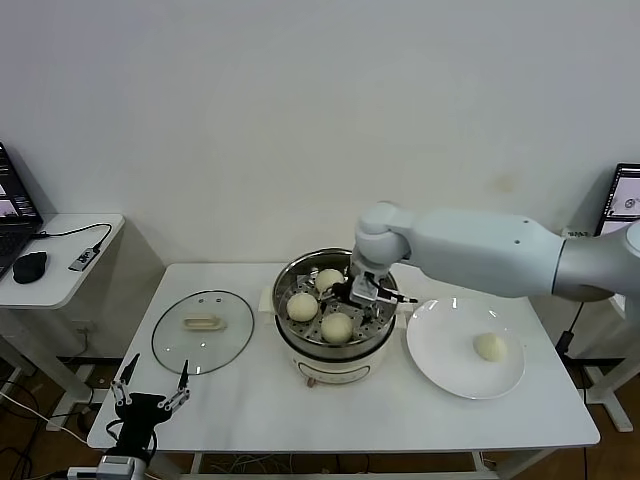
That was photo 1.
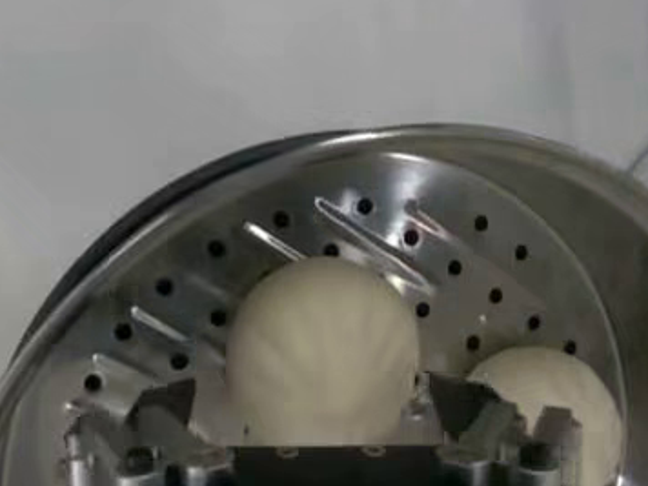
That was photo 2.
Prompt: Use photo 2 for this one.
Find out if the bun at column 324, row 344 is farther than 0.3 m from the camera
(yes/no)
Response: No

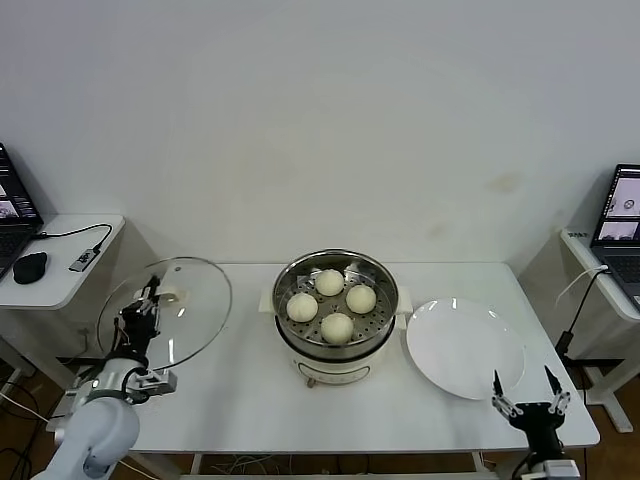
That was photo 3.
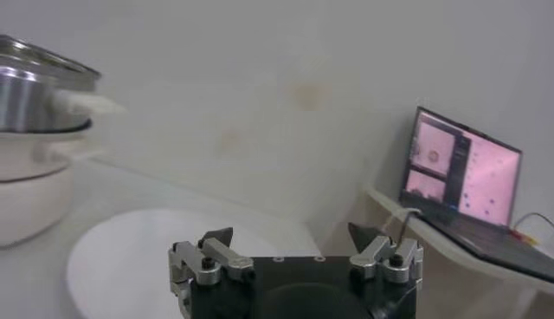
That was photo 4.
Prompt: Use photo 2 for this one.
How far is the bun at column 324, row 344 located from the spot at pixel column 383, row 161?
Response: 0.083 m

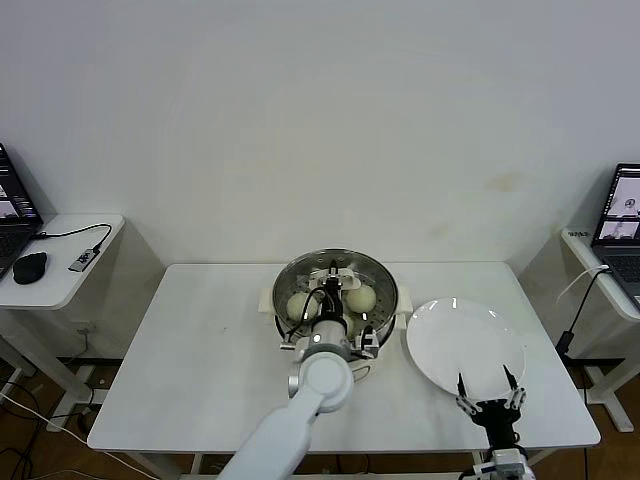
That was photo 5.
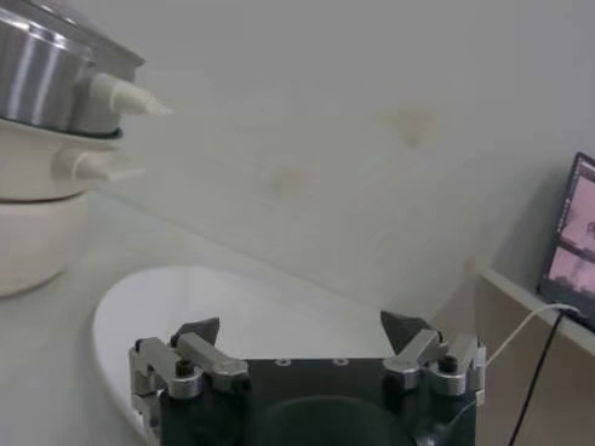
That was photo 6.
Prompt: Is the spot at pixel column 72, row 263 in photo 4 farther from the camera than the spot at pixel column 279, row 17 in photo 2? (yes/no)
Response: No

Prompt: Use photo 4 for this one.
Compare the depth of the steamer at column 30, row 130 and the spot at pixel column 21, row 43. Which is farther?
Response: The spot at pixel column 21, row 43

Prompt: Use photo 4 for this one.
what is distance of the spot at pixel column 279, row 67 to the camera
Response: 0.686 m

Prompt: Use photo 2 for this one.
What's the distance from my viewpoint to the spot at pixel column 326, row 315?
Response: 0.206 m

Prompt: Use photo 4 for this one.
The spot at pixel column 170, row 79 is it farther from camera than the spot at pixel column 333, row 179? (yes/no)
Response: No

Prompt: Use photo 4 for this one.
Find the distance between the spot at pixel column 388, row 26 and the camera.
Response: 0.703 m

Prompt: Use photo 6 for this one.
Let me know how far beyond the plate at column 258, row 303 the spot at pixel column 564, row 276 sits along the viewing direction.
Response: 0.163 m

